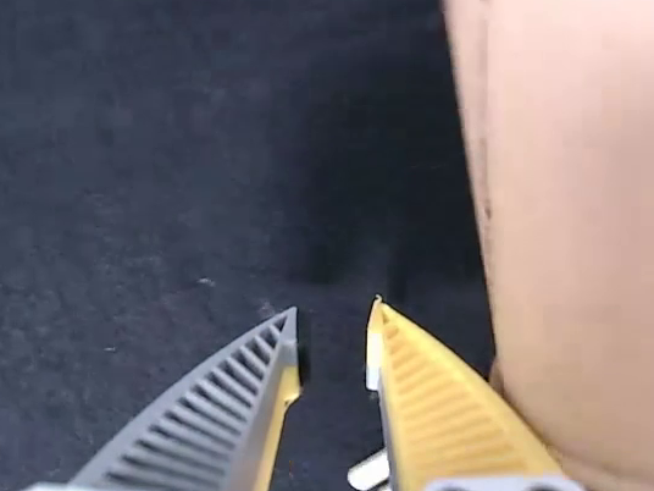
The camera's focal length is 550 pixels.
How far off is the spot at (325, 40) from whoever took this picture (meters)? 0.11
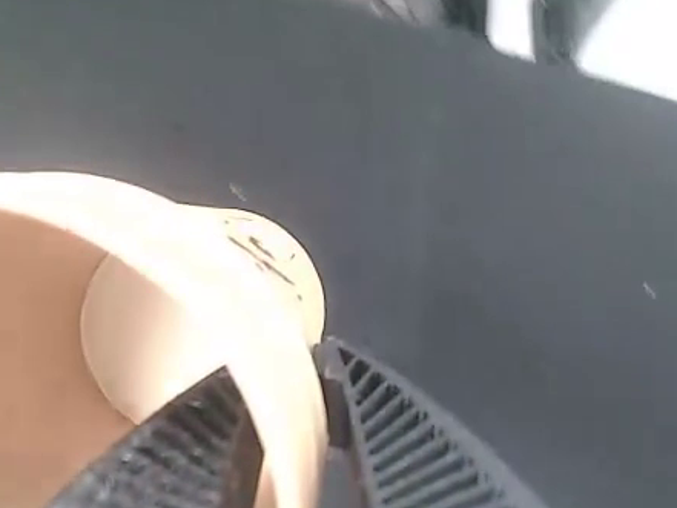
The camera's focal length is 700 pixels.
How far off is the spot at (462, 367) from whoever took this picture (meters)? 0.39
